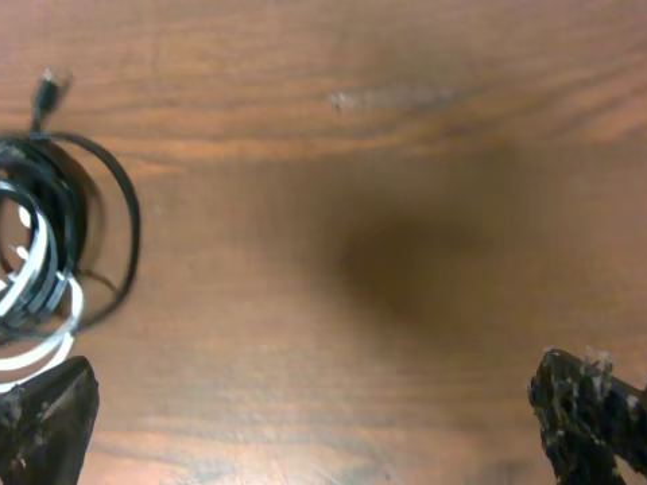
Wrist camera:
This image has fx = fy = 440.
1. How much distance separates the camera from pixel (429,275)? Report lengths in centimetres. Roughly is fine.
Approximately 26 centimetres.
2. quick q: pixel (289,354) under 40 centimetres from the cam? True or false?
True.
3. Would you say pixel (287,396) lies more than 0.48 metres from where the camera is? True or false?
False.
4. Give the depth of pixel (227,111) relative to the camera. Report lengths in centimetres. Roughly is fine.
It's roughly 30 centimetres from the lens.
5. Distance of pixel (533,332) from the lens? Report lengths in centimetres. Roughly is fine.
Roughly 25 centimetres.
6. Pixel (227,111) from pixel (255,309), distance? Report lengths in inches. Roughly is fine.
About 6 inches apart.
